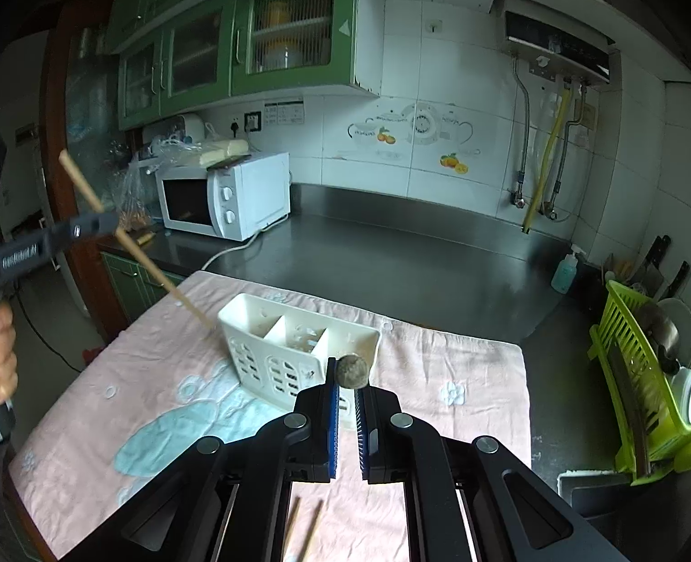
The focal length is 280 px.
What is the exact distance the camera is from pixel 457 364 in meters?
0.45

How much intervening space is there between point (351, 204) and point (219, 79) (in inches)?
25.76

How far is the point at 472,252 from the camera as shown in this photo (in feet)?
2.95

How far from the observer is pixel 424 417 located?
36.1cm

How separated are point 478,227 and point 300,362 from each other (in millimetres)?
856

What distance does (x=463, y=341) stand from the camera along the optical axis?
50.0cm

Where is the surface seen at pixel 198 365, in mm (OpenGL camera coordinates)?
(-253, -142, -419)

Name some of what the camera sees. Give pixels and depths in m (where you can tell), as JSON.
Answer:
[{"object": "chopstick", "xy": [135, 252]}, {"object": "cream utensil holder", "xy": [298, 352], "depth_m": 0.281}, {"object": "pink towel", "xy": [434, 370], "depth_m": 0.441}]

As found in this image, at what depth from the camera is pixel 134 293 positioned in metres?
0.94

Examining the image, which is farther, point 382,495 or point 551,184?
point 551,184

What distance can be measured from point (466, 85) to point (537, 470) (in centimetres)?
101.8

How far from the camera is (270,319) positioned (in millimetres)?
362

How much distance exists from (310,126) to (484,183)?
2.164 ft

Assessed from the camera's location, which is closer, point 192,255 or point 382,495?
point 382,495

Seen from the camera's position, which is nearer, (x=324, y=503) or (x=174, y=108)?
(x=324, y=503)

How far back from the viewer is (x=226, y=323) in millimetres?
313

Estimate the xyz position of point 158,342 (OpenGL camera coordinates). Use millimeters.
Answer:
(-368, -115, -450)

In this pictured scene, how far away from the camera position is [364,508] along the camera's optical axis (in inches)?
9.79
